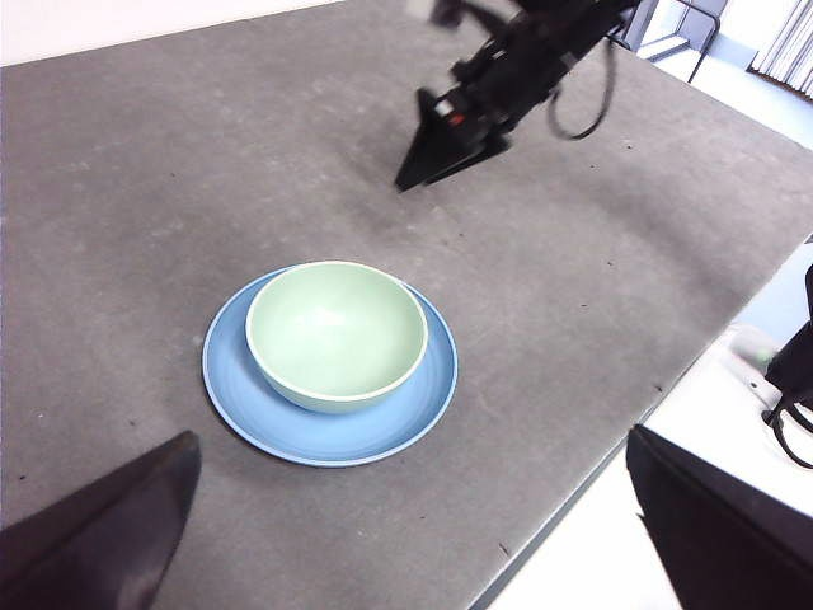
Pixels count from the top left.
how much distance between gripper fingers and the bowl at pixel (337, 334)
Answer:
387 mm.
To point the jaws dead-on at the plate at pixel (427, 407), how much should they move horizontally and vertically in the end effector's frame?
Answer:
Right: 8 mm; down: 164 mm.
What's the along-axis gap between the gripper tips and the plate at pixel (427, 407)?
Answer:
294 mm.
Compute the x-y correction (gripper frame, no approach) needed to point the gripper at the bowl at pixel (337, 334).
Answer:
Left: 70 mm; down: 129 mm.
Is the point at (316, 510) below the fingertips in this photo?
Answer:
Yes.
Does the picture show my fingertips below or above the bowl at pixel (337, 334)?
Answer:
Below.
